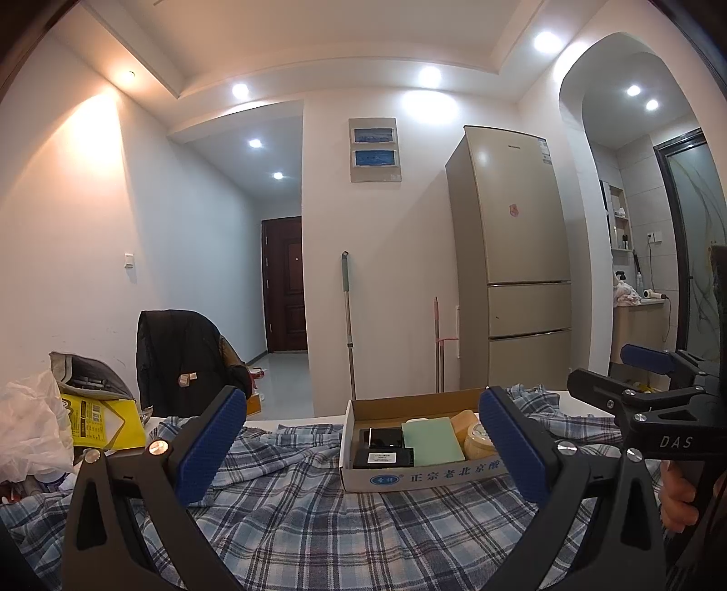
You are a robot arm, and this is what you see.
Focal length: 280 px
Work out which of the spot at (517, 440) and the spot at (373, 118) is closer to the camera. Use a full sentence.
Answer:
Of the two, the spot at (517, 440) and the spot at (373, 118), the one nearest the camera is the spot at (517, 440).
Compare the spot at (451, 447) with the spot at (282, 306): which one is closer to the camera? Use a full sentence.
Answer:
Of the spot at (451, 447) and the spot at (282, 306), nearest the camera position is the spot at (451, 447).
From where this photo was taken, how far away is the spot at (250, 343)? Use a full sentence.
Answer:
In this image, the depth of the spot at (250, 343) is roughly 371 centimeters.
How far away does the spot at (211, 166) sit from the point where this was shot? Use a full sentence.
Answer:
The camera is separated from the spot at (211, 166) by 254 centimeters.
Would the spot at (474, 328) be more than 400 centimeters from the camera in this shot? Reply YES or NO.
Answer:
NO.
